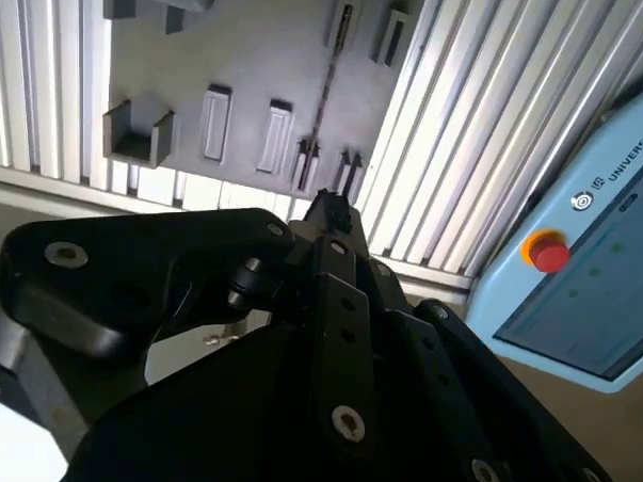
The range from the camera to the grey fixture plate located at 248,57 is 0.305 m.
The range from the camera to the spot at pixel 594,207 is 0.346 m.
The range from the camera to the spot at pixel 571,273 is 0.385 m.
